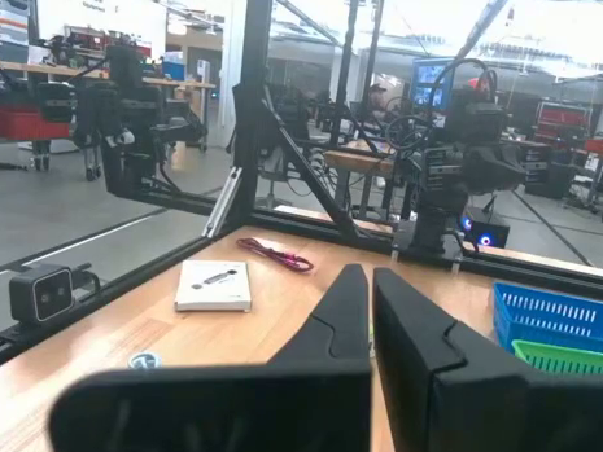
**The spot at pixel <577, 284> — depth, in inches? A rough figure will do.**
It's roughly 26 inches from the lens.

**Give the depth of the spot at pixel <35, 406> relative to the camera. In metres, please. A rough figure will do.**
Its depth is about 0.33 metres.

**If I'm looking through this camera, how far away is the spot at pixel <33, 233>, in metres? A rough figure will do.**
Somewhere near 2.41 metres.

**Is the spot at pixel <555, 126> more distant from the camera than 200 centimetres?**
Yep.

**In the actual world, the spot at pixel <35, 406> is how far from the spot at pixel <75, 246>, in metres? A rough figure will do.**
Just about 2.22 metres.

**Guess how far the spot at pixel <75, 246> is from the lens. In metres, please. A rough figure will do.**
It's 2.32 metres away.

